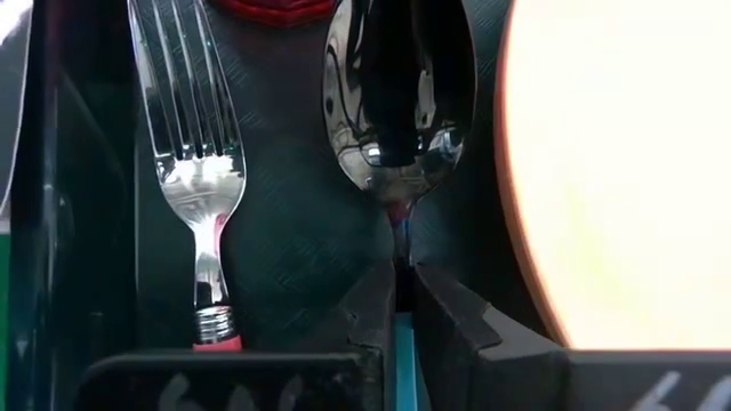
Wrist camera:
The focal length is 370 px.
Question: So how far away from us is the fork seen at (201,148) in this picture (centimeters)? Use a full sentence.
Answer: The range from the camera to the fork seen at (201,148) is 11 centimetres.

Question: ok so the spoon seen at (393,103) and the spot at (318,113), which one is further away from the camera in this shot
Use a full sentence.
Answer: Of the pair the spoon seen at (393,103) and the spot at (318,113), the one farther out is the spot at (318,113).

Question: What's the depth to the spot at (248,289) (centimeters)? Use a full sentence.
Answer: Judging by eye, the spot at (248,289) is 12 centimetres from the camera.

Question: Please compare the spot at (316,212) and the spot at (371,112) and say which is nearer to the camera. Use a full sentence.
Answer: Between the spot at (316,212) and the spot at (371,112), the one more in the foreground is the spot at (371,112).

Question: i need the depth for the spot at (424,88)
Measure in centimeters. Use a full sentence.
Answer: The camera sees the spot at (424,88) at a depth of 10 centimetres.

